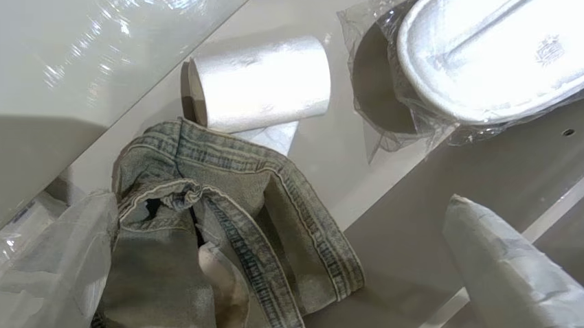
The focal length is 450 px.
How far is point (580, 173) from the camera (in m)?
0.329
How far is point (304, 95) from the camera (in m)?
0.340
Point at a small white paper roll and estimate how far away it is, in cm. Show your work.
Position in the image: (260, 86)
Edge pixels: (253, 47), (268, 125)
Apparent span = √((268 - 253)² + (125 - 47)²) = 79 px
Real span ≈ 5.9 cm
Depth = focal length × real span / apparent span = 450 × 5.9 / 79 = 33.6 cm
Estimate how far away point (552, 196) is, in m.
0.334
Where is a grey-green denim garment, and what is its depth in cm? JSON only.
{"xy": [205, 285], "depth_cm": 31.5}
